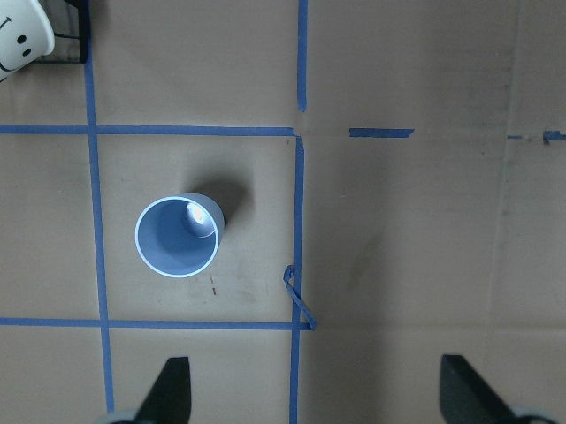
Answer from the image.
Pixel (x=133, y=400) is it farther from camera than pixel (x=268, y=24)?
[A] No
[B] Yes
[B]
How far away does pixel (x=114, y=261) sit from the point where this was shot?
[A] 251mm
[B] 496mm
[B]
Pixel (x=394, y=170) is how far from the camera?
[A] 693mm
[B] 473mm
[B]
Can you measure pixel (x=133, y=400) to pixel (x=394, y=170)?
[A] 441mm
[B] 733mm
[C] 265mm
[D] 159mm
[A]
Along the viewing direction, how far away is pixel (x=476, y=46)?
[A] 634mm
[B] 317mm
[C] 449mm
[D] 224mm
[C]
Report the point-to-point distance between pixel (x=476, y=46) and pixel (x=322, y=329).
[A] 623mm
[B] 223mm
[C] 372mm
[C]
